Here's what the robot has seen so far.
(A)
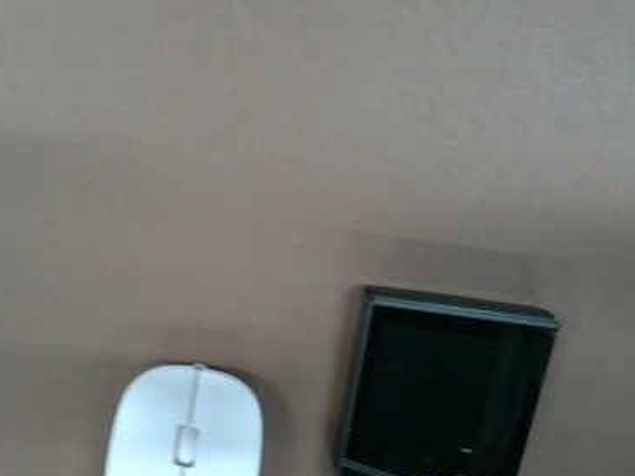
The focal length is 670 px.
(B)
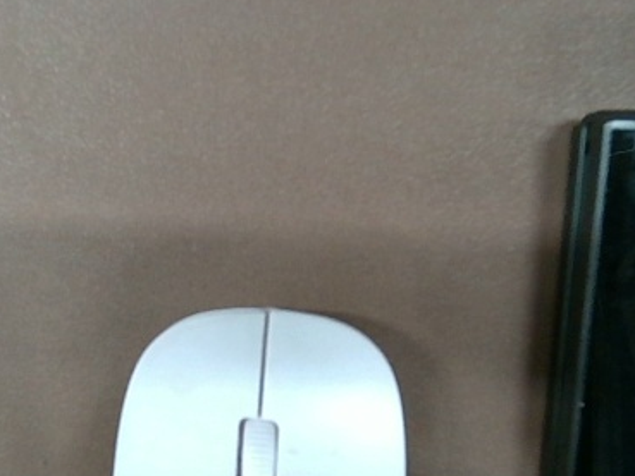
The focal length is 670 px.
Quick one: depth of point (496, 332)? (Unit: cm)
Approx. 13.7 cm
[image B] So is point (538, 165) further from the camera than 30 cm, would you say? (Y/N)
N
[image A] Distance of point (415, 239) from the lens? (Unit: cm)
Approx. 25.2 cm
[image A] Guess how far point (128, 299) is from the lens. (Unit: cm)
Approx. 24.6 cm
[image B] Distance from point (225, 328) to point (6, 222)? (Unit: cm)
Approx. 5.4 cm
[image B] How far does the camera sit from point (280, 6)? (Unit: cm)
Approx. 13.4 cm
